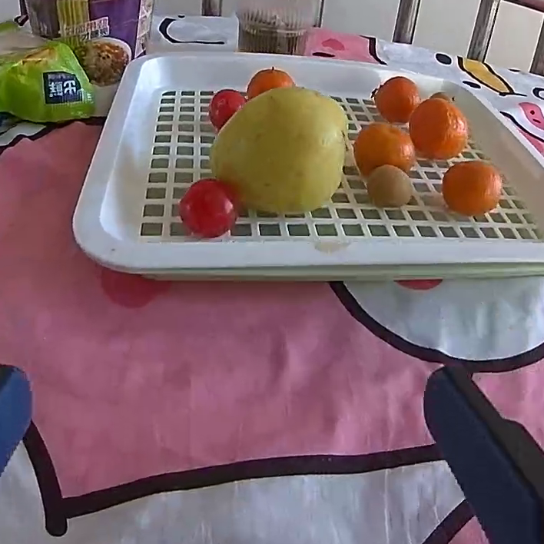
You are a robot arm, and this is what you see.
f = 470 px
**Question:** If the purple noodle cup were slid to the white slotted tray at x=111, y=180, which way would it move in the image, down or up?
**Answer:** down

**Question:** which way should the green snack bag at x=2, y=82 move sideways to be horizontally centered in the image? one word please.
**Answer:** right

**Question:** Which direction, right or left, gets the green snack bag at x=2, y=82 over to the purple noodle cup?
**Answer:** right

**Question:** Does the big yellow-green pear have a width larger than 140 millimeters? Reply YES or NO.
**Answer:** NO

